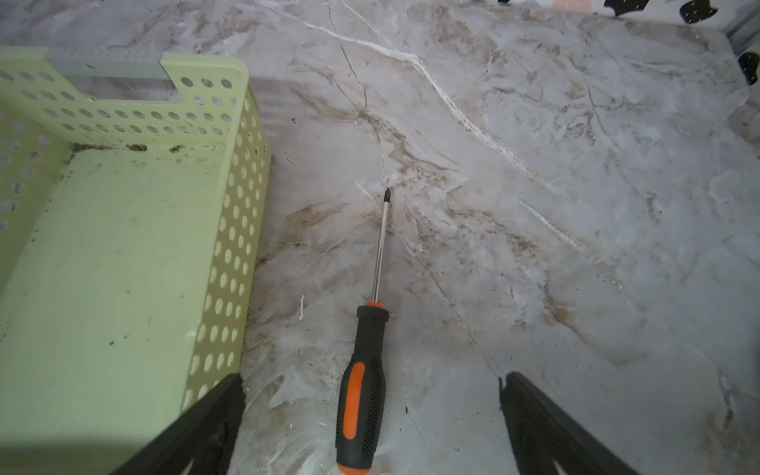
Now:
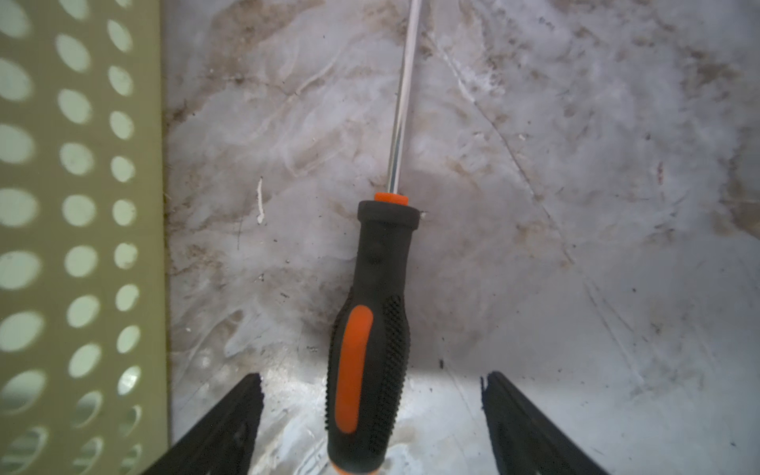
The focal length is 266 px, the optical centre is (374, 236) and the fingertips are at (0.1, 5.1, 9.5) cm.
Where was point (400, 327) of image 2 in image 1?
[380, 374]
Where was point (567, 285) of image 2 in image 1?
[474, 356]
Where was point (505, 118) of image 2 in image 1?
[431, 265]
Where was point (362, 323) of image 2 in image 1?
[359, 370]
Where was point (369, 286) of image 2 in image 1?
[362, 351]
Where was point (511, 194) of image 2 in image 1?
[438, 303]
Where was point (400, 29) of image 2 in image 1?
[378, 223]
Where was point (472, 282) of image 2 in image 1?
[421, 354]
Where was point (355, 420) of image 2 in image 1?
[355, 430]
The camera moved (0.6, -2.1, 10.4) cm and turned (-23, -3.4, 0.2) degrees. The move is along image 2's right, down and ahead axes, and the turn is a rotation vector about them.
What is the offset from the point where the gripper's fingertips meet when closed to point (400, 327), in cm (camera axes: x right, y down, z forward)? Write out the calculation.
In image 1: (380, 374)
Lens distortion: small, but non-square pixels can throw off triangulation
Depth ≈ 9.8 cm
Right of the camera ≈ 1.0 cm
Down from the camera ≈ 3.1 cm
From the fingertips = (right, down, depth) - fingertips = (1.0, 3.1, 9.8) - (0.1, 5.1, 9.5) = (0.9, -2.0, 0.3) cm
Between the fingers? maybe
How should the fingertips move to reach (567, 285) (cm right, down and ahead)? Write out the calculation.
In image 1: (474, 356)
Lens distortion: small
Without the rotation = (474, 356) rotated by (23, 3.4, -0.2) degrees = (483, 243)
Shift in x = 483 - 567 = -84 px
Pixels from centre = 483 - 374 = 109 px
Depth = (focal length × move right - pixels from centre × move ahead) / shift = (266 × 0.6 - 109 × 10.4) / (-84) = (159.6 - 1133.6) / (-84) = -974 / (-84) = 11.6 cm
Right of the camera = (x - centre x) × depth / focal length = (567 - 374) × 11.6 / 266 = 8.4 cm
Down from the camera = (y - centre y) × depth / focal length = (285 - 236) × 11.6 / 266 = 2.1 cm
From the fingertips = (right, down, depth) - fingertips = (8.4, 2.1, 11.6) - (0.1, 5.1, 9.5) = (8.3, -3.0, 2.1) cm
Between the fingers? no
